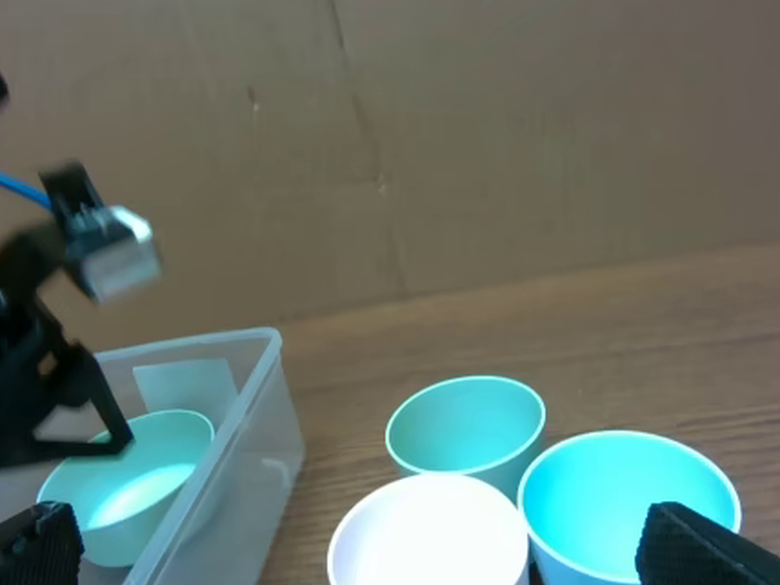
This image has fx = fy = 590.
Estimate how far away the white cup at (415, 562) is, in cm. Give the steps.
True span ~ 7.4 cm
Edge pixels: (328, 562), (526, 562)
Span in pixels = 526 - 328 = 198 px
Depth = focal length * true span / span in pixels = 590 * 7.4 / 198 = 22.1 cm
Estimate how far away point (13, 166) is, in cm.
65.4
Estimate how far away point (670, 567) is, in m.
0.086
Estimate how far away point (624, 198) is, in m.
0.556
